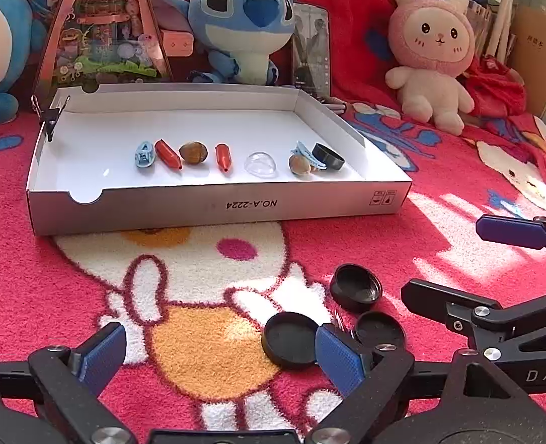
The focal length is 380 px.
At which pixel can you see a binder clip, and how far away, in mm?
(51, 115), 282 mm

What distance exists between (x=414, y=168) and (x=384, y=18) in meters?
0.370

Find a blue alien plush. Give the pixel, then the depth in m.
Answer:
(246, 26), 0.422 m

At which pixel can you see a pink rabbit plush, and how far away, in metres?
[432, 51], 0.575 metres

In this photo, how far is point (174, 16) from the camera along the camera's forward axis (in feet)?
1.424

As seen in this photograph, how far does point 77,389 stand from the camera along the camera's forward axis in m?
0.069

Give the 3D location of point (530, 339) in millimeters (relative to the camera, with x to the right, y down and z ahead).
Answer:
(101, 43, 115)

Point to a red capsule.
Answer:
[169, 154]

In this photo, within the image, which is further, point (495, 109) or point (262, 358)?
point (495, 109)

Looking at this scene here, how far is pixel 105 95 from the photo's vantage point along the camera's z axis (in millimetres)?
379

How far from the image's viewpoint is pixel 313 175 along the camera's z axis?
0.356 m

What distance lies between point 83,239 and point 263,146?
0.708ft

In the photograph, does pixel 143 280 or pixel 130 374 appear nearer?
pixel 130 374

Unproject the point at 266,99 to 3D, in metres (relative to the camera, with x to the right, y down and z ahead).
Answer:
(-0.005, -0.156, 0.465)

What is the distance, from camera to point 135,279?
205 millimetres

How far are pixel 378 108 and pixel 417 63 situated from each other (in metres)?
0.124

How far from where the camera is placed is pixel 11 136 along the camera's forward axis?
30.8cm

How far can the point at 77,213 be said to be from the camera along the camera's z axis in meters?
0.210

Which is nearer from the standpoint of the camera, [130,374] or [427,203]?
[130,374]

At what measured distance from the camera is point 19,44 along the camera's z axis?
315mm

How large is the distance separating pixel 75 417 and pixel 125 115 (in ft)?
1.278

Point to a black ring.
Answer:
(327, 157)

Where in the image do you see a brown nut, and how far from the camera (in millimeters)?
(194, 152), 313 millimeters
